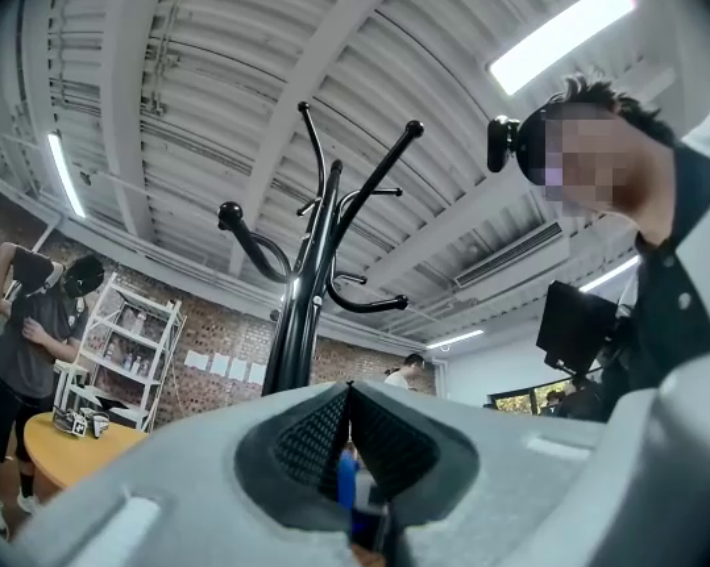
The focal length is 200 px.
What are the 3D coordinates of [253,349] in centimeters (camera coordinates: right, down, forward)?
(-159.7, 103.9, 282.5)

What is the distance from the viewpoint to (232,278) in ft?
8.51

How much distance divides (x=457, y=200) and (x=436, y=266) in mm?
1082

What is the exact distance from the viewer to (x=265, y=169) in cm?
141.7

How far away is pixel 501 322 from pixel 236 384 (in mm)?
5193

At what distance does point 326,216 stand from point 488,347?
17.293ft

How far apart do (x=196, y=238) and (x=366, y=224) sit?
2.51 metres

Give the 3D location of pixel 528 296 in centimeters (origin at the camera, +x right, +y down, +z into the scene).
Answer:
(353.5, 25.7, 328.2)

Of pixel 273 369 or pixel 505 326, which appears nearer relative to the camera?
pixel 273 369

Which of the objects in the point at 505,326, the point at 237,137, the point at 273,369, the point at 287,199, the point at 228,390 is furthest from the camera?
the point at 505,326

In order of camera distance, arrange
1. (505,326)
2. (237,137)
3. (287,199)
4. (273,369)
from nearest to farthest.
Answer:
(273,369)
(237,137)
(287,199)
(505,326)

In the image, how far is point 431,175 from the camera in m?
1.64

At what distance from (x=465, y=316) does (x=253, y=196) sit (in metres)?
4.50

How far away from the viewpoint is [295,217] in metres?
2.17

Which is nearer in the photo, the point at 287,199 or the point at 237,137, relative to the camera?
the point at 237,137

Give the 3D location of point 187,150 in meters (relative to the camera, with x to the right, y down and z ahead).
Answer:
(-1.676, -1.353, 1.406)

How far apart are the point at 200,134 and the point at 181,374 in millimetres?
2908

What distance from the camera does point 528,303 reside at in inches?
134.73

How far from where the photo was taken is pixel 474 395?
3998mm

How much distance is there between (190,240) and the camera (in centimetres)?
248.1

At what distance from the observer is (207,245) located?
257.9 cm

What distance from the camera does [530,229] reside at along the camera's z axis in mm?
1963

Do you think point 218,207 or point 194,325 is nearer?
point 218,207
